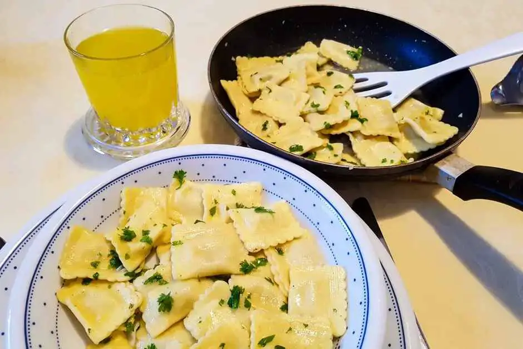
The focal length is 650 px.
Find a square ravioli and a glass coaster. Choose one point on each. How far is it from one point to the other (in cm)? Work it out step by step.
Square ravioli: at (99, 305), depth ≈ 36.2 cm
Glass coaster: at (136, 142), depth ≈ 47.0 cm
Gap across the image ≈ 9.6 cm
Depth gap = 47.0 − 36.2 = 10.8 cm
Total distance = √(gap across the image² + depth gap²) = √(9.6² + 10.8²) = 14.4 cm
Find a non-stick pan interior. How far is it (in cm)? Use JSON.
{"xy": [378, 57], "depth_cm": 53.1}
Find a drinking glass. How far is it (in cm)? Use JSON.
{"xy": [128, 79], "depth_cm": 43.7}
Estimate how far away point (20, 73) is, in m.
0.517
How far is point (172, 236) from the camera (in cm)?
38.6
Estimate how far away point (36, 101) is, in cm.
49.7
